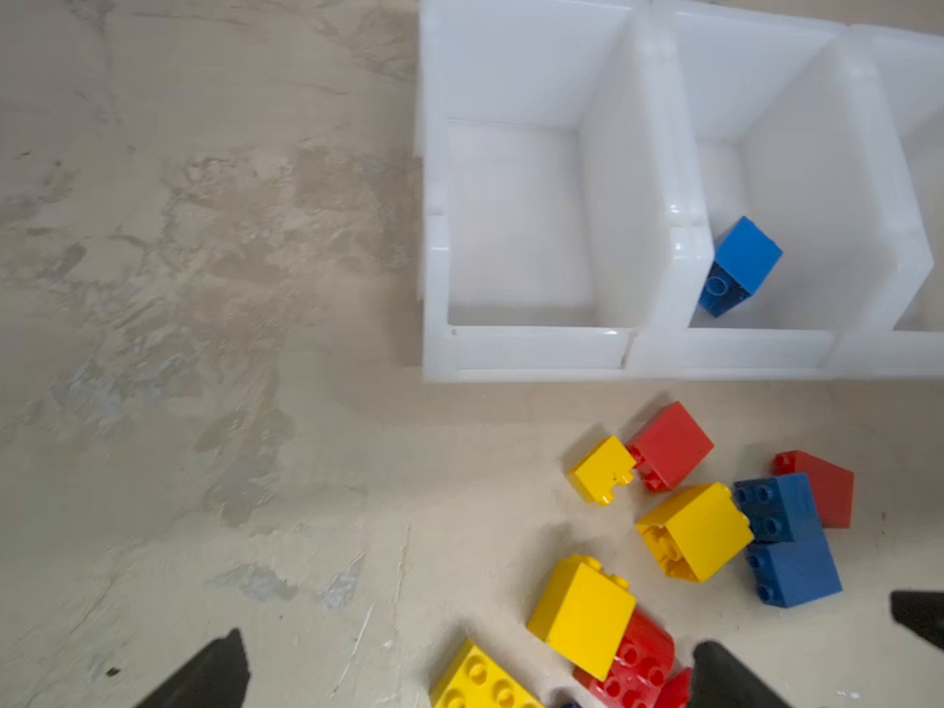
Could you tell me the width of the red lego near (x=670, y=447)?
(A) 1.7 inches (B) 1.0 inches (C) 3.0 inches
(A)
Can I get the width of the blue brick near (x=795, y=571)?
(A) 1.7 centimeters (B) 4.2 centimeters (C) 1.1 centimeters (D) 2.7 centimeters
(B)
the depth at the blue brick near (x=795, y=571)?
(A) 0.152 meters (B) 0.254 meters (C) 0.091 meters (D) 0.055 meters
(B)
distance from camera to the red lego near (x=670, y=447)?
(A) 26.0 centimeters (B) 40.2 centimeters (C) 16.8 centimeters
(A)
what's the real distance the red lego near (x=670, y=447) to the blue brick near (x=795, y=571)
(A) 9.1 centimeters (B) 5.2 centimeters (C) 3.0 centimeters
(A)
